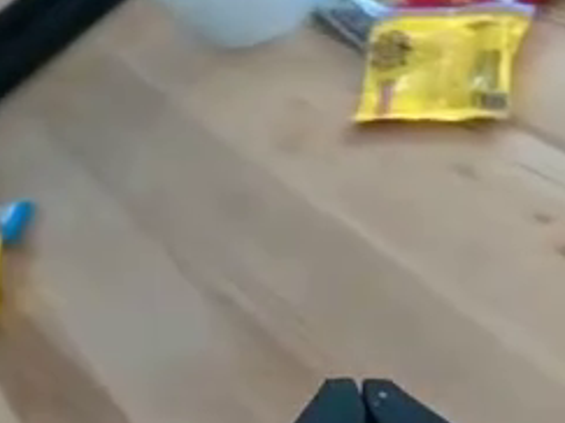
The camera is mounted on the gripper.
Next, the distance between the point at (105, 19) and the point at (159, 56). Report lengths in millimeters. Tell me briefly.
From the point at (105, 19) to the point at (159, 56) it is 87 millimetres.
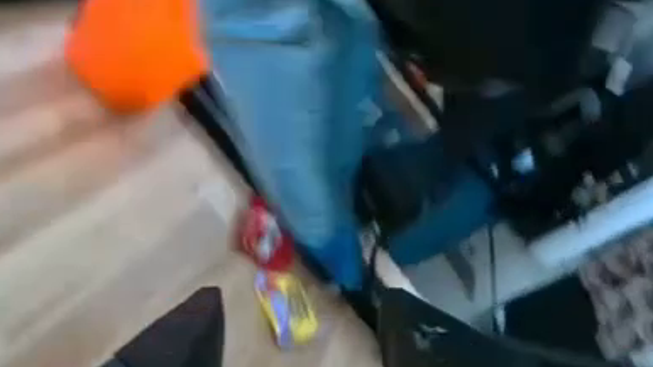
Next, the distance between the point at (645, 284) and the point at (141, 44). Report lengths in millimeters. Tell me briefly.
From the point at (645, 284) to the point at (141, 44) it is 3418 millimetres.
